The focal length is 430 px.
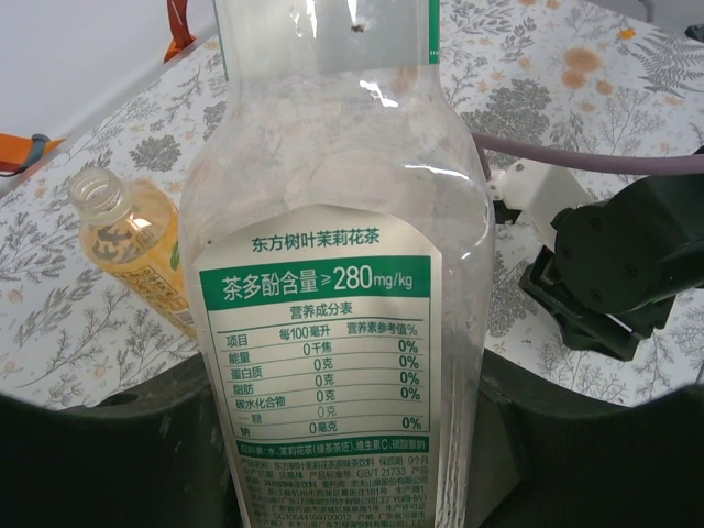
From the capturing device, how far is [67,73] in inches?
20.64

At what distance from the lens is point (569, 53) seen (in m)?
0.58

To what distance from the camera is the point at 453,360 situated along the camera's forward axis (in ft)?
0.26

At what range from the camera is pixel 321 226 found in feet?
0.23

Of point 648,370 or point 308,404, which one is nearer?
point 308,404

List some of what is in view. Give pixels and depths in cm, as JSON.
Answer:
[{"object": "amber bottle", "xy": [132, 248], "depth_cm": 25.9}]

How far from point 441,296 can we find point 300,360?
2.7 centimetres

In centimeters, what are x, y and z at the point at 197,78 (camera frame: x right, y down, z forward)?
(-20.3, -25.1, 57.7)

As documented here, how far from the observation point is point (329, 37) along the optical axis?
0.217 feet

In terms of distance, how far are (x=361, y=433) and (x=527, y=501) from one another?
3.0cm

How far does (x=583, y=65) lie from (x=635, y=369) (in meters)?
0.40

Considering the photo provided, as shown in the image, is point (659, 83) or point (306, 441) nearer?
point (306, 441)

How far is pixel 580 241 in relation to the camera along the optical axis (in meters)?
0.23

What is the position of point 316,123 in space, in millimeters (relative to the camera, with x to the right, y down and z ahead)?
(-5, -23, 69)

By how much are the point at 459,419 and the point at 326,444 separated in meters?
0.03

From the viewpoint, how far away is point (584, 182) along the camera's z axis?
1.579 ft

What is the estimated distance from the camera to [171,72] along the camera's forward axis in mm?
586

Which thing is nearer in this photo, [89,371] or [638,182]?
[638,182]
